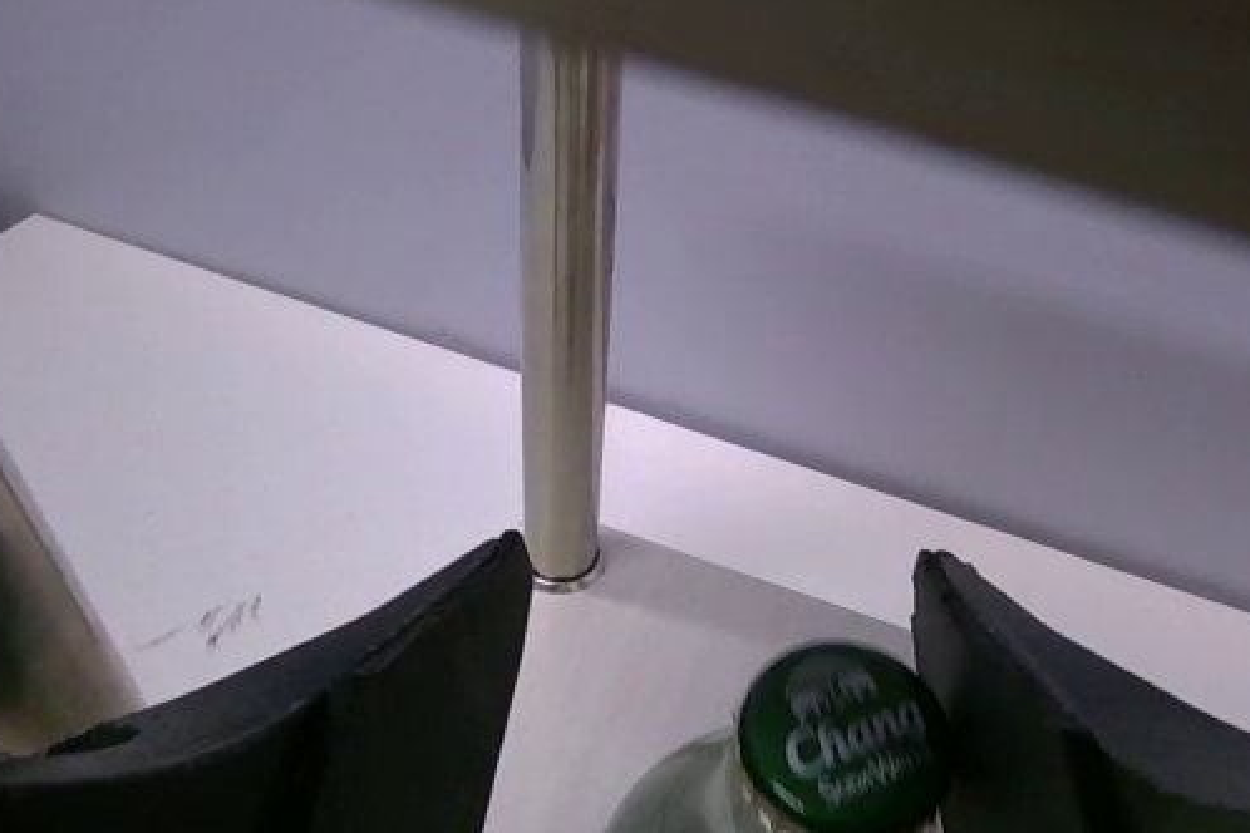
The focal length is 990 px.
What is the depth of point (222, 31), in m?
0.412
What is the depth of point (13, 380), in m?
0.432
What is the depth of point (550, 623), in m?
0.312
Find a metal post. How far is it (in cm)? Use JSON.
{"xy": [566, 307], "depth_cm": 25.4}
